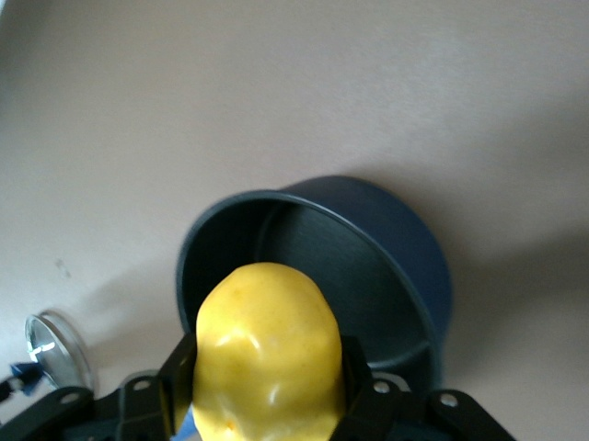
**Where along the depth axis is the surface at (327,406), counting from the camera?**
12.3 cm.

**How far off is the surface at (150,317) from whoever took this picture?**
42.4 cm.

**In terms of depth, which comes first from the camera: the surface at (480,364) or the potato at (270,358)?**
The potato at (270,358).

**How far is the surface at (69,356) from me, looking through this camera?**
54.3 cm.

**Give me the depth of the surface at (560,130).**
17.8 cm.

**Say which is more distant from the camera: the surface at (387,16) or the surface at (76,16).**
The surface at (76,16).

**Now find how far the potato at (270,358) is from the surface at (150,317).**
35.5 cm.

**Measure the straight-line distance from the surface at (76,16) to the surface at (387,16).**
32.5 cm.

